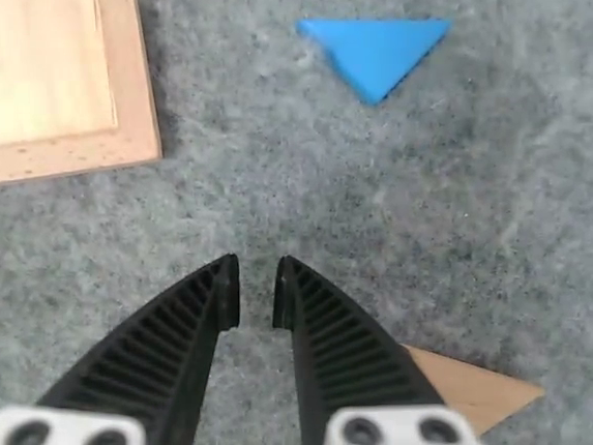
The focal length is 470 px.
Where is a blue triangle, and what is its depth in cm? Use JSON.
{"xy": [373, 54], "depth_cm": 14.4}
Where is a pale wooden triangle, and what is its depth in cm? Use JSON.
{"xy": [485, 395], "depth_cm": 14.9}
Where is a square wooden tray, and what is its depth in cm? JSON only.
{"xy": [41, 88], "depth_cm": 13.6}
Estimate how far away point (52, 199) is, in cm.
13.9
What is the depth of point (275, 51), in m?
0.15
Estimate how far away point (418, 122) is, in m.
0.15
